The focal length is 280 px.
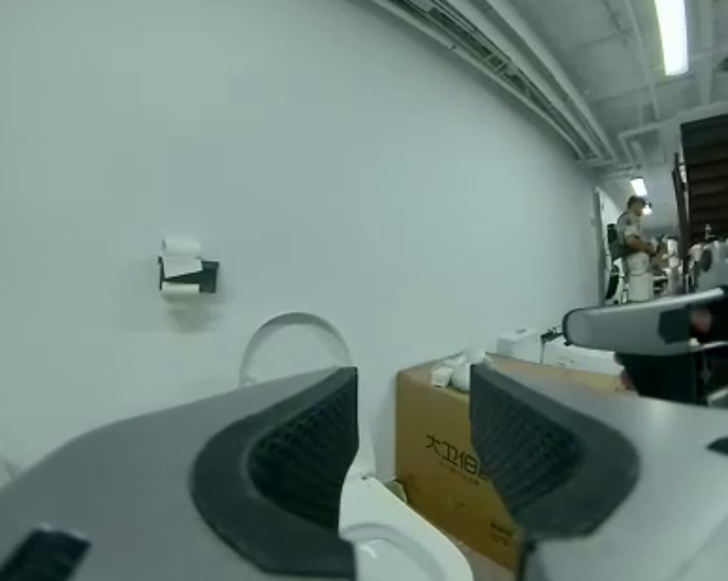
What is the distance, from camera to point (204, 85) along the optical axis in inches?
30.21

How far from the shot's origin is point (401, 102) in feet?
3.99

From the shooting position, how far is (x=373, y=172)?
1.16 meters

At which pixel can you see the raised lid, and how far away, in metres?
[296, 345], 0.851 metres

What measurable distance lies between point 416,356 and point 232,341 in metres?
0.81

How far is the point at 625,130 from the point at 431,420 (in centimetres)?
362.9

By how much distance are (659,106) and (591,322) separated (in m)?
3.63

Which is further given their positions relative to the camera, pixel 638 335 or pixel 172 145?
pixel 172 145

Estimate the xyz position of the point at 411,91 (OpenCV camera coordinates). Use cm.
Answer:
(22.3, -105.5, 124.4)

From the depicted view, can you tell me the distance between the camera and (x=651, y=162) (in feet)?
8.44

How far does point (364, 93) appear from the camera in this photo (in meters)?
1.10

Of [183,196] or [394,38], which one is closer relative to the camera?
[183,196]

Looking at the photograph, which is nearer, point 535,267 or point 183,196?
point 183,196

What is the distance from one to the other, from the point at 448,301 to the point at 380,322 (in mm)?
441

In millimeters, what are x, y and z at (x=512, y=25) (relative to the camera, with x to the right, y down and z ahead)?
(820, -1511, 1020)

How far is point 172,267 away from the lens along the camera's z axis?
0.73 meters

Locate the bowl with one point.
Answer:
(407, 580)

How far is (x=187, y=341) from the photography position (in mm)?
854

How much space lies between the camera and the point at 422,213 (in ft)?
4.38
